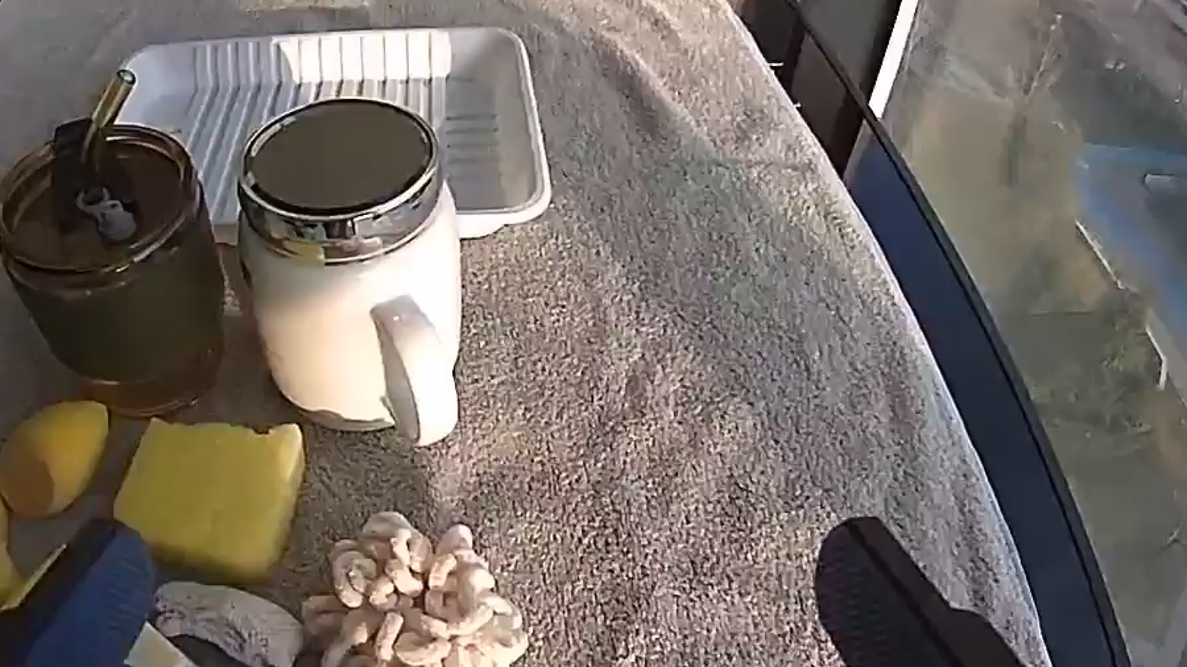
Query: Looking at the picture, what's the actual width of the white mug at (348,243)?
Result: 8.1 cm
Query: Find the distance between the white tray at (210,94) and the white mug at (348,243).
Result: 30.9 cm
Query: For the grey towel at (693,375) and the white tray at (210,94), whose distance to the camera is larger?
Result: the white tray
